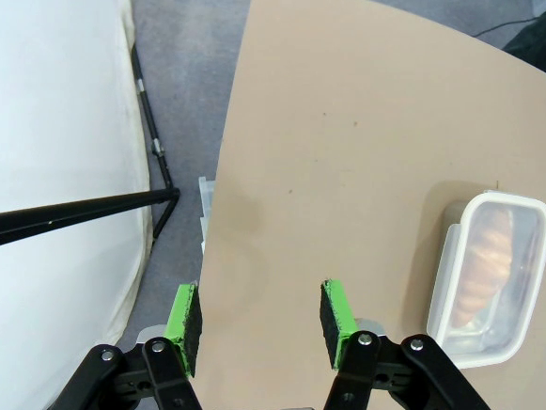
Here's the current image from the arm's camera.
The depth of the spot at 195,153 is 126.4 centimetres.
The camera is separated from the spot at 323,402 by 36.0 centimetres.
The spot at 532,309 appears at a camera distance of 29.9 centimetres.
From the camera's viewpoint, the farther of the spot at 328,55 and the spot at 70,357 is the spot at 70,357.
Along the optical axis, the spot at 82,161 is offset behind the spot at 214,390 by 52.9 centimetres.
